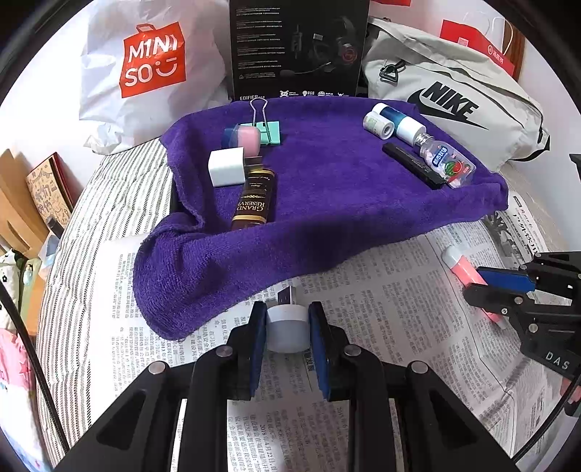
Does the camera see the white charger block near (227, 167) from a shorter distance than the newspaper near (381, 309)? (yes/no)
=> no
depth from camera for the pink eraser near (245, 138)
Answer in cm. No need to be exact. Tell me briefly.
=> The pink eraser near (245, 138) sits 18cm from the camera.
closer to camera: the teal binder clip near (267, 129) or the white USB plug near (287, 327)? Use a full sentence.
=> From the camera's viewpoint, the closer of the teal binder clip near (267, 129) and the white USB plug near (287, 327) is the white USB plug.
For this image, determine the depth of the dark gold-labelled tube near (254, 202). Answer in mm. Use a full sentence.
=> The camera sees the dark gold-labelled tube near (254, 202) at a depth of 152mm.
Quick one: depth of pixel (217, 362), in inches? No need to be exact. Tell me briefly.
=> The distance from the camera to pixel (217, 362) is 3in.
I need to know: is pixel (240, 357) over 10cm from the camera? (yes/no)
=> no
